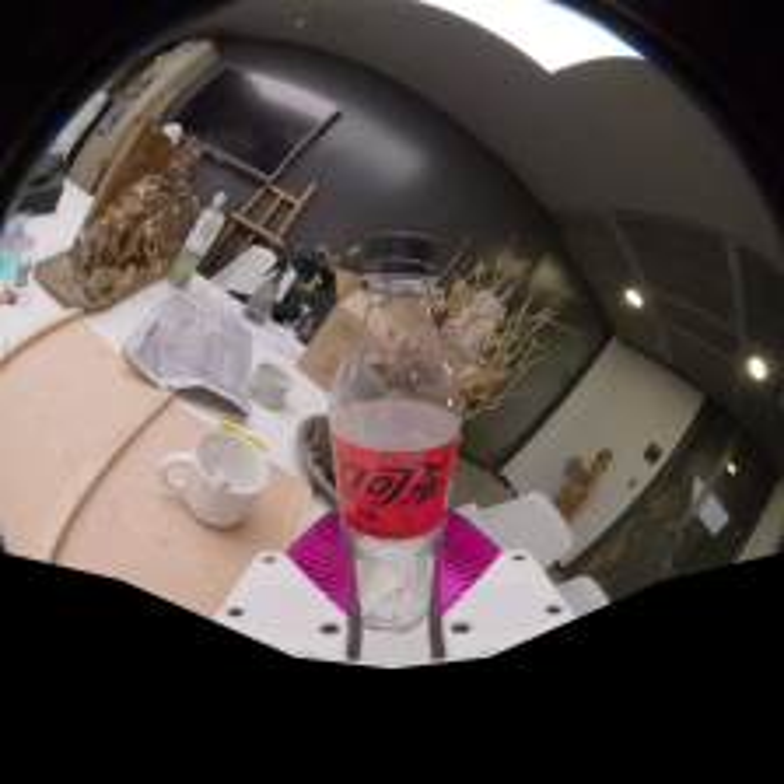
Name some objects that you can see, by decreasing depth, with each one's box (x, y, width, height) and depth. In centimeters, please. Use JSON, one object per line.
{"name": "bronze sculpture", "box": [553, 448, 59, 74], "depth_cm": 268.2}
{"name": "white chair", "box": [472, 494, 102, 76], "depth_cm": 114.2}
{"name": "cardboard box", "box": [298, 290, 70, 102], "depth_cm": 77.6}
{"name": "white chair", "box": [556, 578, 53, 38], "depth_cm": 68.5}
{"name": "small gray cup", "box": [248, 364, 46, 46], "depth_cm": 55.1}
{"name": "white mug", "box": [161, 430, 109, 98], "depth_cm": 33.9}
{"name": "clear plastic water bottle", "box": [329, 231, 133, 399], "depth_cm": 9.1}

